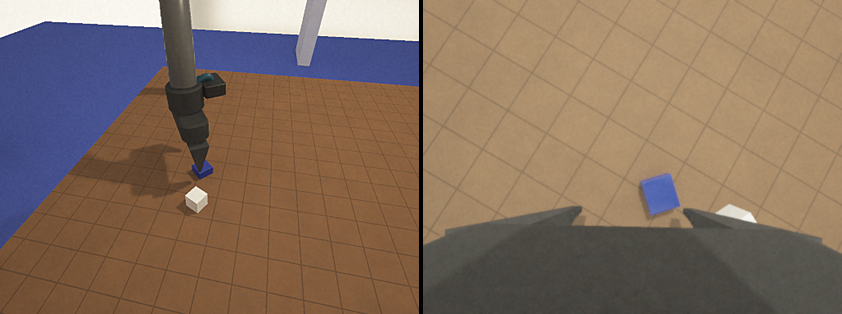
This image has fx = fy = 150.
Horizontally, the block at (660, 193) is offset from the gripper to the right.
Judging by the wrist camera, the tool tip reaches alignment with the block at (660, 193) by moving up.
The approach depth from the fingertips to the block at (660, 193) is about 1.0 cm.
